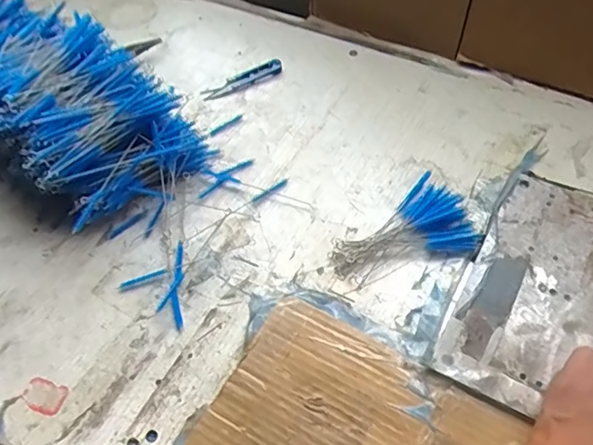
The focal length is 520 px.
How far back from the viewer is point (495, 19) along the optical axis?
60.1 centimetres

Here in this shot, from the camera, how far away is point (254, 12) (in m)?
0.74

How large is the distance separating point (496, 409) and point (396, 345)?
0.285ft

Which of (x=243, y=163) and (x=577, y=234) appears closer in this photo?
(x=577, y=234)

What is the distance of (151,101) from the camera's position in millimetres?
523

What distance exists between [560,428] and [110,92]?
0.47 metres

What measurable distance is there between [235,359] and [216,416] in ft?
0.15

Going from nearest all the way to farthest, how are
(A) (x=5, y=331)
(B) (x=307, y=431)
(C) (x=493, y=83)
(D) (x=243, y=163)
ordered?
1. (B) (x=307, y=431)
2. (A) (x=5, y=331)
3. (D) (x=243, y=163)
4. (C) (x=493, y=83)

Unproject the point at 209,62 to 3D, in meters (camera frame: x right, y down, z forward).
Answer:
(-0.112, -0.209, 0.679)

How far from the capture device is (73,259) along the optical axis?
0.50 meters

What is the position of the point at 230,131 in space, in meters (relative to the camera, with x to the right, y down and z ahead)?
(-0.074, -0.103, 0.593)

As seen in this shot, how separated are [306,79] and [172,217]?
0.831 ft

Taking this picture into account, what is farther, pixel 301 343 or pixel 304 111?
pixel 304 111

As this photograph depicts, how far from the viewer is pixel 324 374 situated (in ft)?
1.35

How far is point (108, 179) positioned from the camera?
0.50 meters

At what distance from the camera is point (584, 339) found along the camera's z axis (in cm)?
40.7

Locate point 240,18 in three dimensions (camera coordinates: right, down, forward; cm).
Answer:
(-7.9, -28.8, 73.7)

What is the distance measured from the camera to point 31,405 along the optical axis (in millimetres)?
420

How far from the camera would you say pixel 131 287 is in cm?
47.8

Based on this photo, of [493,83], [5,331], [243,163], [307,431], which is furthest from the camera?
[493,83]

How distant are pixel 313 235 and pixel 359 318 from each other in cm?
9.7

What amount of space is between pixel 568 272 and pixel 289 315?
241mm

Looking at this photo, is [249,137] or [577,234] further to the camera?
[249,137]
